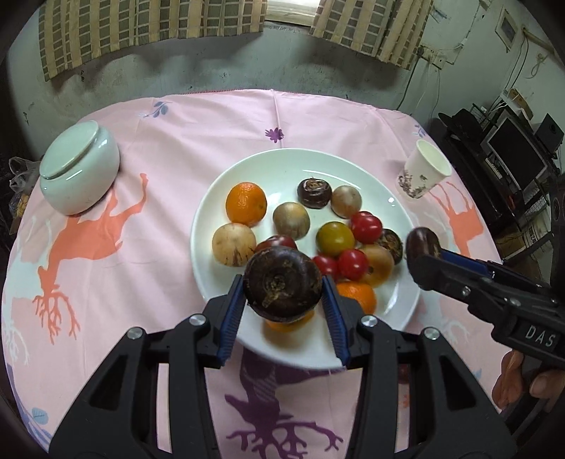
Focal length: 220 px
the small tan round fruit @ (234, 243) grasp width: 0.040 m
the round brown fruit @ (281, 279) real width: 0.041 m
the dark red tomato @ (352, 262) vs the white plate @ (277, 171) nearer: the dark red tomato
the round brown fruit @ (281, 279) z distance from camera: 0.106 m
